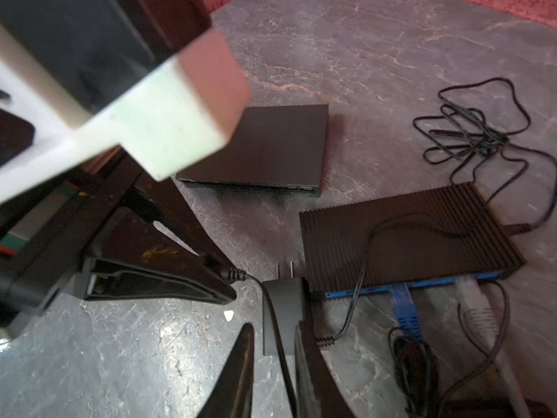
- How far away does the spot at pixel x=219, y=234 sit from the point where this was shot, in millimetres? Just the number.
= 246
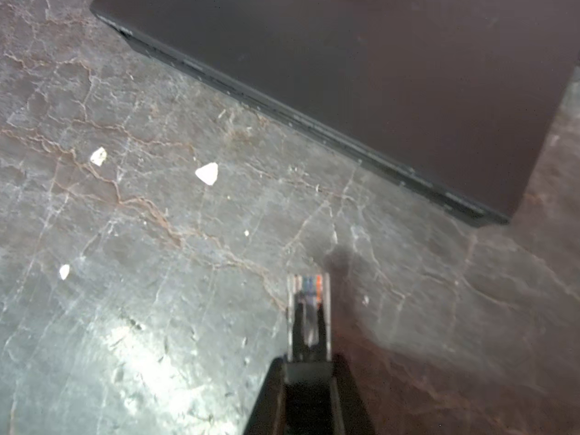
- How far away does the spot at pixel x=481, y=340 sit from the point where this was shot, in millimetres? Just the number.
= 98
